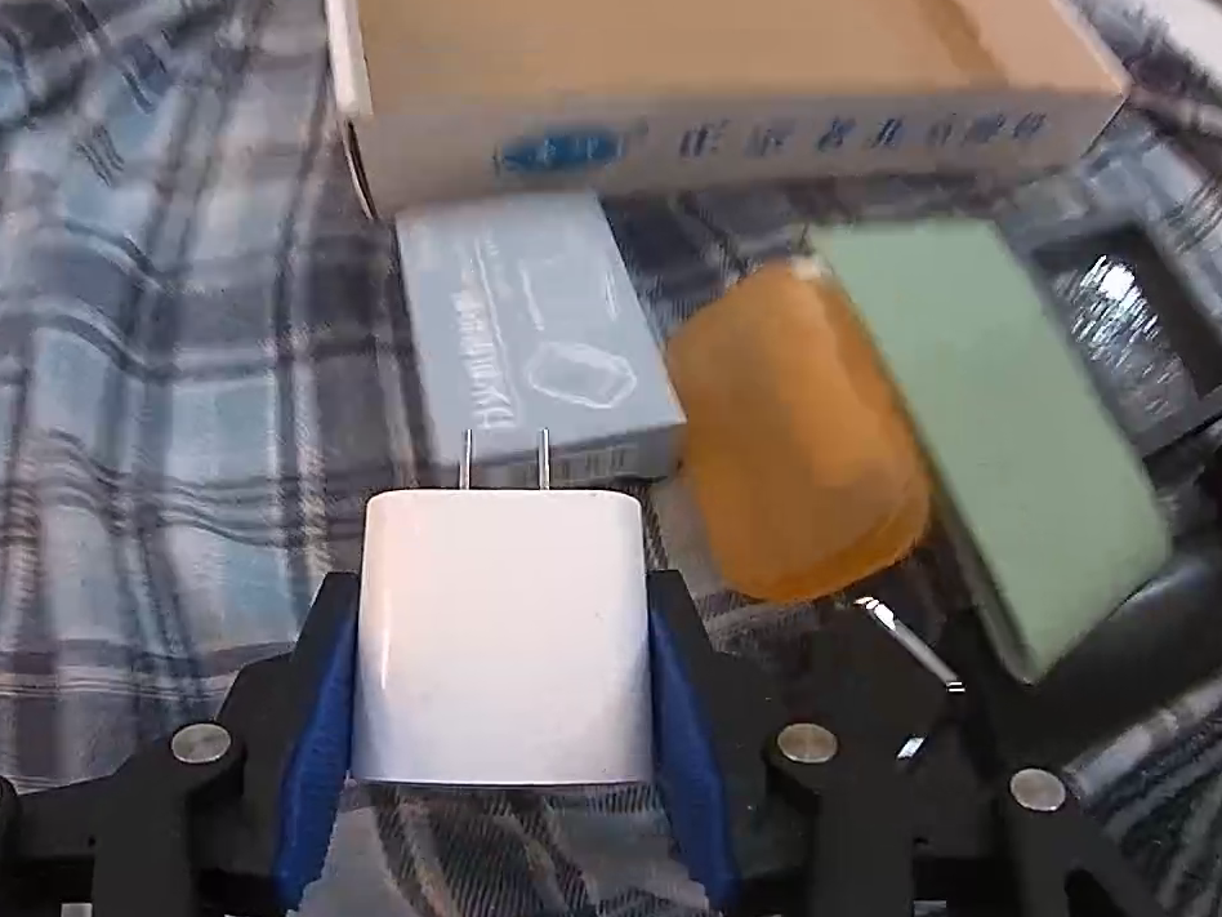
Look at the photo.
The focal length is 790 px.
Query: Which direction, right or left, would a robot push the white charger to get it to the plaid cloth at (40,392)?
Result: left
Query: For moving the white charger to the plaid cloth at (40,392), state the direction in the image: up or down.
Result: up
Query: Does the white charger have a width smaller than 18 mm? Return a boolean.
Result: False
